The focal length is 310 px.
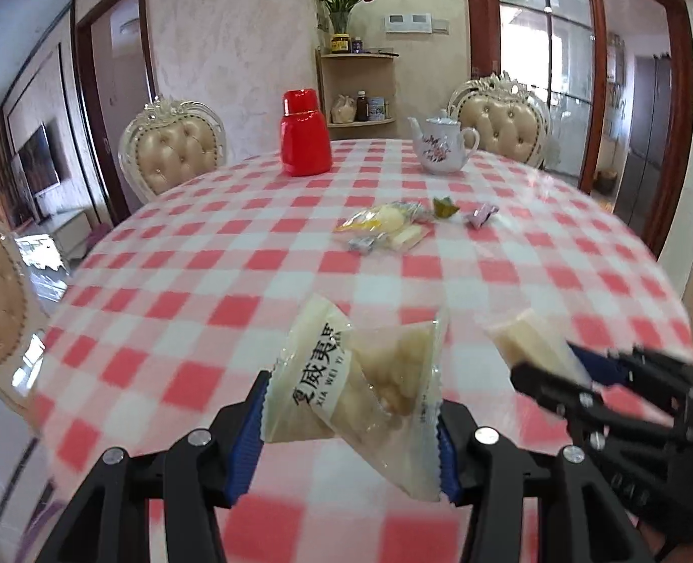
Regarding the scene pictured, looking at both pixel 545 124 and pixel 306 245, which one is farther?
pixel 545 124

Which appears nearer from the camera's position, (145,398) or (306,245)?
(145,398)

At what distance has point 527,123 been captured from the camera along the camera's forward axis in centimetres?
115.5

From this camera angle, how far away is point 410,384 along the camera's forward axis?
9.7cm

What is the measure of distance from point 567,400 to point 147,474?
0.164m

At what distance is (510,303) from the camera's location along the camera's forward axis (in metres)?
0.341

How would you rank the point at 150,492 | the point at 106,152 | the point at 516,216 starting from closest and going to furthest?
the point at 150,492 → the point at 516,216 → the point at 106,152

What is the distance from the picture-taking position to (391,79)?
54.44 inches

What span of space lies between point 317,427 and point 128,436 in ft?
0.825

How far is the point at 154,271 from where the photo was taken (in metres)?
0.453

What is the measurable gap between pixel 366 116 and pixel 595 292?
4.520 feet

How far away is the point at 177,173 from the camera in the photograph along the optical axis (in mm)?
1173

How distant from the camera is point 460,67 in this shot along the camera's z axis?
4.110ft

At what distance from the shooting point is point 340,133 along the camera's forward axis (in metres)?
1.419

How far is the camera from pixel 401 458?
0.285ft

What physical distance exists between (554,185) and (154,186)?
147.4 centimetres

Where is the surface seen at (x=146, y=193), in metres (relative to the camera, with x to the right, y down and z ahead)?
(-0.844, -0.389, 1.082)

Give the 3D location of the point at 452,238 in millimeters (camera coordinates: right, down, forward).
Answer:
(169, -70, 475)

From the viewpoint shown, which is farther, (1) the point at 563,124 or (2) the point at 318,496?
(1) the point at 563,124

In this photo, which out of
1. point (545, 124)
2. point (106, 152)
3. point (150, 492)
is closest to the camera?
point (150, 492)

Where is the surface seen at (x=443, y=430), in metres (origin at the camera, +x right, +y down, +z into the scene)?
(0.029, 0.043, 0.080)

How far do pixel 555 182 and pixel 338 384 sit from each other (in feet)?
3.183

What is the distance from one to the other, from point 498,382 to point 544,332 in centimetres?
12.1
